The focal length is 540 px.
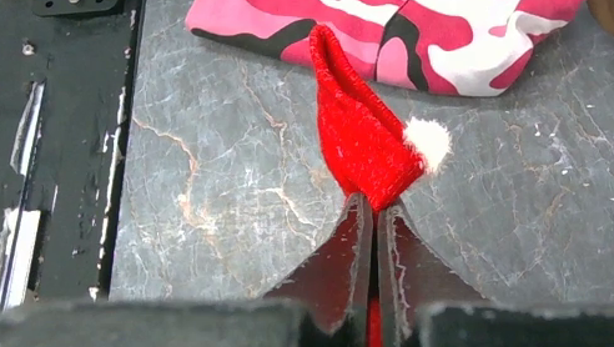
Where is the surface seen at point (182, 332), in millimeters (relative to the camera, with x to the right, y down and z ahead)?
(-7, 10, 35)

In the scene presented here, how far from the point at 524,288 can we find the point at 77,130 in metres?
0.326

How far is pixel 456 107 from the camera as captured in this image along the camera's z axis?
14.44 inches

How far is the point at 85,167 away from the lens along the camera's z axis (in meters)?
0.401

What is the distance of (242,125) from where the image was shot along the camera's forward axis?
39.1 cm

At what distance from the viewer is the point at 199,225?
37.2 centimetres

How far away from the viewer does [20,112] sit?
422mm

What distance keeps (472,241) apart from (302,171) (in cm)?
12.2

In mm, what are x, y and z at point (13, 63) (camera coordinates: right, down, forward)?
(-220, -85, 438)

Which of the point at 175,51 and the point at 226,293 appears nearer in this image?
the point at 226,293

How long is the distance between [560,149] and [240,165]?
0.219 meters

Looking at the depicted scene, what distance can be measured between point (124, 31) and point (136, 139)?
9.4 centimetres

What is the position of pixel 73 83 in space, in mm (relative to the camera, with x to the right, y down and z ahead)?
(-172, -68, 425)

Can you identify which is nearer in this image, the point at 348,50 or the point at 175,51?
the point at 348,50

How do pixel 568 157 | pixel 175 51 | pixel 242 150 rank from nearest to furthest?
1. pixel 568 157
2. pixel 242 150
3. pixel 175 51

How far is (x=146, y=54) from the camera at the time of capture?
426mm

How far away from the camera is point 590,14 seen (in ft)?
1.219

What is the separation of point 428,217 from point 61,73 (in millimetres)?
293

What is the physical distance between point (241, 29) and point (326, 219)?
0.149 meters

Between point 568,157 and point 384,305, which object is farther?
point 568,157

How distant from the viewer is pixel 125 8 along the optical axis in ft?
1.452

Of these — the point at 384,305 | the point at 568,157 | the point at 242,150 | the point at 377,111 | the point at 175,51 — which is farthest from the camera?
the point at 175,51

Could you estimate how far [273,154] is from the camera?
380 millimetres
